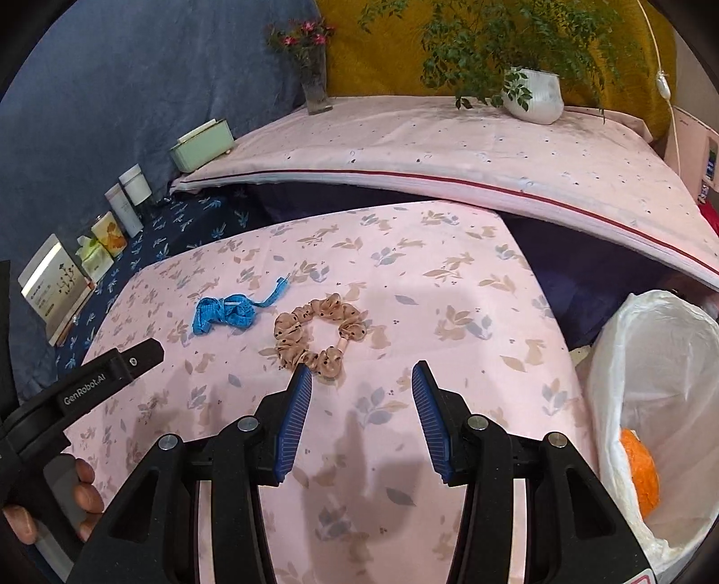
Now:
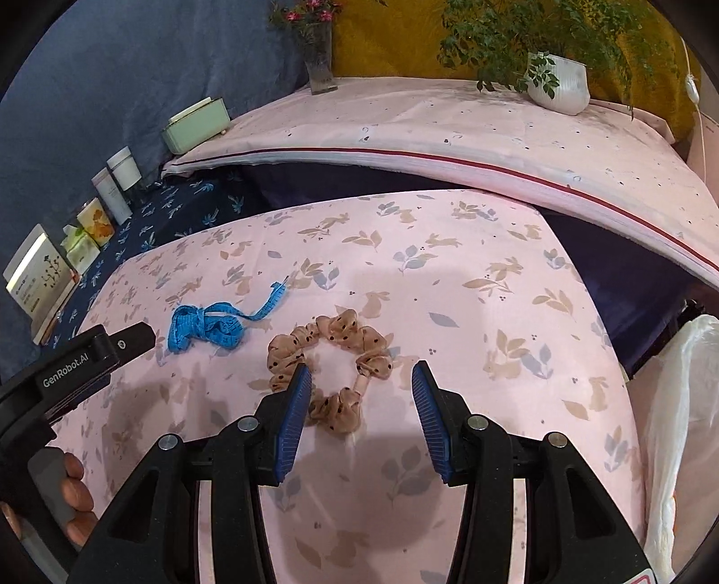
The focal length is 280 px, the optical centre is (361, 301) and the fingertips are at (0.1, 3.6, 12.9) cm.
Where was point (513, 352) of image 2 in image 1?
[459, 321]
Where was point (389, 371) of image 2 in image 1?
[363, 335]
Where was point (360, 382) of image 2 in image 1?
[341, 343]
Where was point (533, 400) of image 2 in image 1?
[474, 356]
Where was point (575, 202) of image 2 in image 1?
[530, 204]
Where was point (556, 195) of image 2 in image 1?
[513, 200]
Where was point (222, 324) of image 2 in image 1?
[239, 308]
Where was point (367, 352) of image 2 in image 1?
[346, 320]
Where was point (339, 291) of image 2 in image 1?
[328, 283]
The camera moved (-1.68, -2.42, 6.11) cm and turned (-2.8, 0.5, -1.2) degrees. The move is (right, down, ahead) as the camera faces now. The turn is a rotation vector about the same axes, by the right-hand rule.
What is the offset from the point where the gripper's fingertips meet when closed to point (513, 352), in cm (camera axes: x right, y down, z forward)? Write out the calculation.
Match in image 1: (459, 321)
Lens distortion: too large to triangulate
Depth by eye ≈ 14.8 cm
Right of the camera ≈ 9.1 cm
Down from the camera ≈ 3.1 cm
From the fingertips = (right, down, depth) − fingertips = (9.1, 3.1, 14.8) − (0.1, 3.6, 12.9) = (9.0, -0.5, 1.9) cm
Between the fingers? no
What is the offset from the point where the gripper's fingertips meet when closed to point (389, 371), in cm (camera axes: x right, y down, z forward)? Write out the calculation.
Match in image 1: (363, 335)
Lens distortion: small
Without the rotation = (363, 335) rotated by (2.8, -0.5, 1.2) degrees = (360, 321)
Shift in y = 321 − 371 = -50 px
Pixels from centre = 321 − 301 = 20 px
Depth = (focal length × move down − pixels from centre × move ahead) / shift = (280 × (-2.42) − 20 × 6.11) / (-50) = (-677.6 − 122.2) / (-50) = -799.8 / (-50) = 16.0 cm
Right of the camera = (x − centre x) × depth / focal length = (389 − 361) × 16.0 / 280 = 1.6 cm
Down from the camera = (y − centre y) × depth / focal length = (371 − 301) × 16.0 / 280 = 4.0 cm
From the fingertips = (right, down, depth) − fingertips = (1.6, 4.0, 16.0) − (0.1, 3.6, 12.9) = (1.5, 0.4, 3.1) cm
Between the fingers? no
